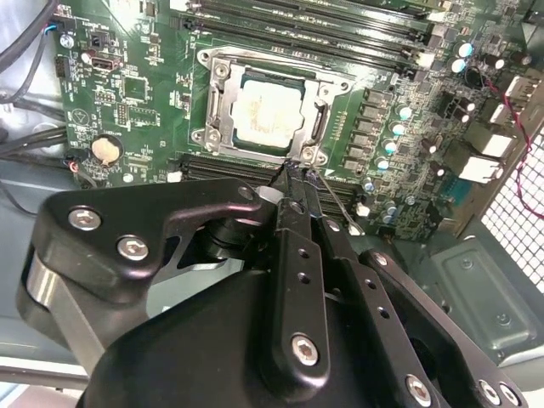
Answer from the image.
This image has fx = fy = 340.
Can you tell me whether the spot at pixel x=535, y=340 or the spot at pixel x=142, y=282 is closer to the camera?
The spot at pixel x=142, y=282
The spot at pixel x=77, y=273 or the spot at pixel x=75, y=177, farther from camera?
The spot at pixel x=75, y=177
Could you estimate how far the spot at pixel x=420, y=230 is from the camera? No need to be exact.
About 29cm
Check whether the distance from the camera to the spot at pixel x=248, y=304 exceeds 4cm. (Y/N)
Y
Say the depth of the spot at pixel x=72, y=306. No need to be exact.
About 7cm
